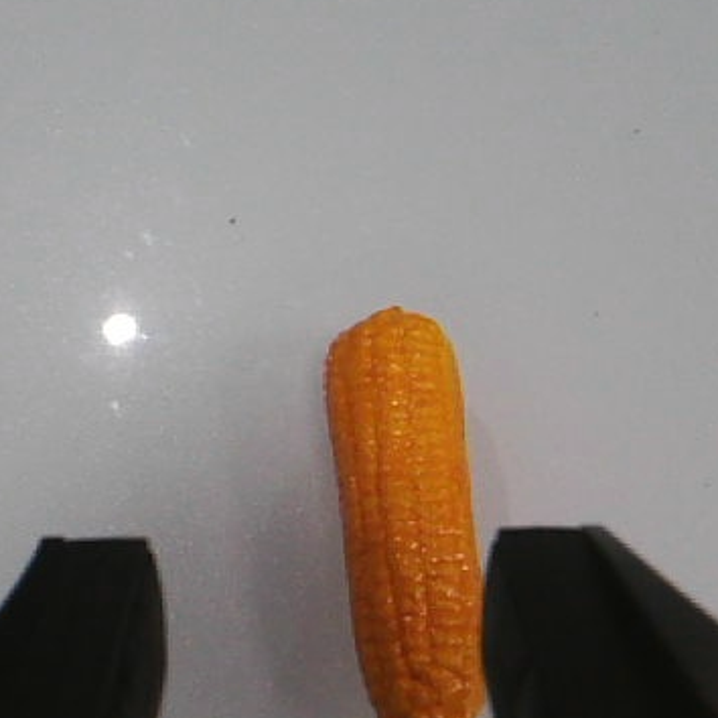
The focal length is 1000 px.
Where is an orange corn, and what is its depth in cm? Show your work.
Pixel: (404, 532)
Endpoints: (344, 548), (477, 533)
Size in the image = √((477 − 344)² + (548 − 533)²) = 134 px
Actual size ≈ 3.9 cm
Distance = focal length × actual size ÷ size in the image = 1000 × 3.9 ÷ 134 = 29.1 cm
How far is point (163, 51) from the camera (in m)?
0.44
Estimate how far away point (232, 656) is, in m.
0.32
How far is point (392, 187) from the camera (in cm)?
39.3
